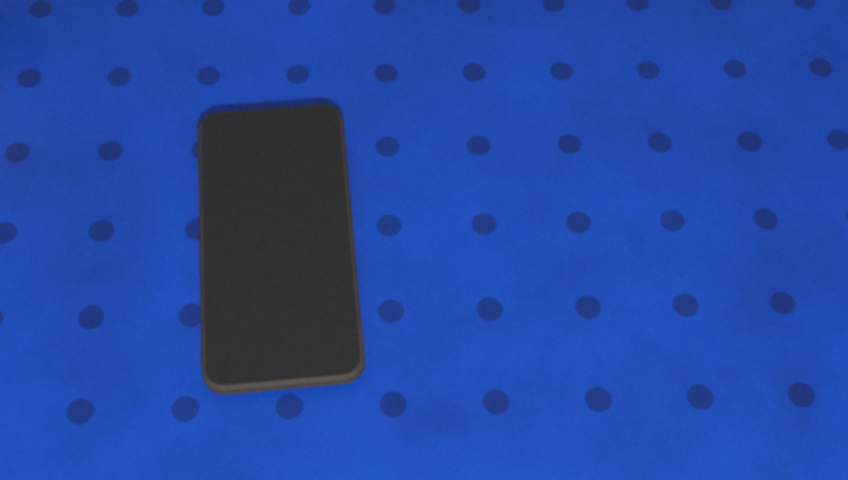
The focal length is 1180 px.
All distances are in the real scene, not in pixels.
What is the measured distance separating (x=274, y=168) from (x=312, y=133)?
0.026m

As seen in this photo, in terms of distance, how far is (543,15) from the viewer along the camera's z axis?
61.9cm

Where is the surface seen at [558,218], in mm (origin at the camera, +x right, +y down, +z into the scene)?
(64, -10, 558)

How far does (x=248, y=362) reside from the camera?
1.672 feet

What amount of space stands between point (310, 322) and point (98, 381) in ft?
0.311

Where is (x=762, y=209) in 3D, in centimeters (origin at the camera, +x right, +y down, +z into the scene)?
(16.1, -1.5, 56.3)

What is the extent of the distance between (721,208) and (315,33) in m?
0.223

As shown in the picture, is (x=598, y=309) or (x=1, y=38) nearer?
(x=598, y=309)

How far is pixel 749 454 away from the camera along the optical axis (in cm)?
50.3

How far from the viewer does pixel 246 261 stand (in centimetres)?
53.4

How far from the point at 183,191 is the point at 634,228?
0.214 m

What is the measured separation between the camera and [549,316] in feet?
1.748

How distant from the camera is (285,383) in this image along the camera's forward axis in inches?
19.94

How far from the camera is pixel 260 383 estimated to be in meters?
0.505

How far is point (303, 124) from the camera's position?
22.51 inches

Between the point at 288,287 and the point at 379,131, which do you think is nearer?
the point at 288,287

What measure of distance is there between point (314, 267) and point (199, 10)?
17.0 centimetres

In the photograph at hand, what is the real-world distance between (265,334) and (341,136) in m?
0.109

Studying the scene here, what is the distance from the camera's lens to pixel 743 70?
1.982ft

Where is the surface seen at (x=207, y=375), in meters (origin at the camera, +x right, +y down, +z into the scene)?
(-0.093, 0.058, 0.506)
